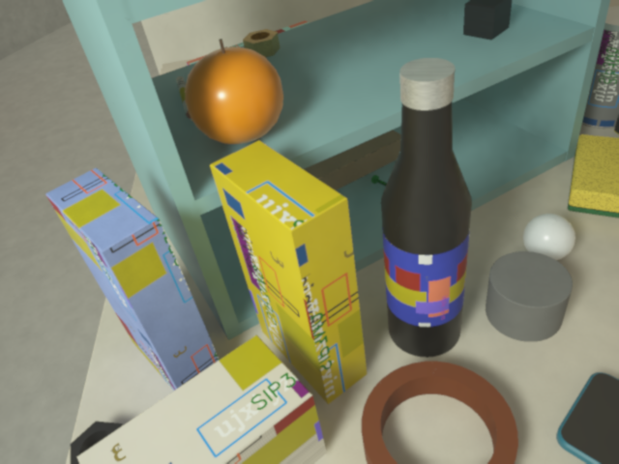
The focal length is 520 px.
The nut located at x=262, y=42 or the ball located at x=549, y=236, which one's closer?
The ball.
Check whether the distance from the camera to pixel x=249, y=384 exceeds 0.45 m.
No.
By how much does the camera's distance to the cylinder located at x=527, y=296 exceed its distance to the box located at x=136, y=274? (Unit: metres)
0.070 m.
Guess how far pixel x=240, y=374 is from the lens. (Unit: metres)
0.341 m.
Can you tell how far pixel x=370, y=304 is from the camera? (Unit: metres)
0.471 m.
Estimate depth: pixel x=151, y=119. (Unit: metres)
0.321 m.
please estimate depth for pixel x=247, y=421
(Unit: metres)
0.315 m.
Range to pixel x=280, y=255? (Unit: metres)
0.320 m.
